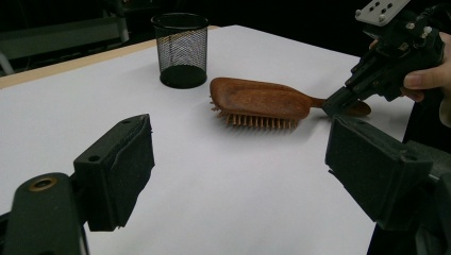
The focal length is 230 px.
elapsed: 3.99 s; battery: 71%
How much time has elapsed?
The elapsed time is 3.99 s.
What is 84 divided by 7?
84 divided by 7 is 12.
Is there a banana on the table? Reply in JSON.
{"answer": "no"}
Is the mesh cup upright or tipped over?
The mesh cup is standing upright.
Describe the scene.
A wooden hairbrush lies bristles-down on a white tabletop, with a black mesh cup standing behind it. At the right, a hand holds a black gripper device whose tip is at the brush's handle. Dark gripper jaws show at the lower left and right, and the background is dark.
real length of the hairbrush at x=261, y=101?
12.8cm
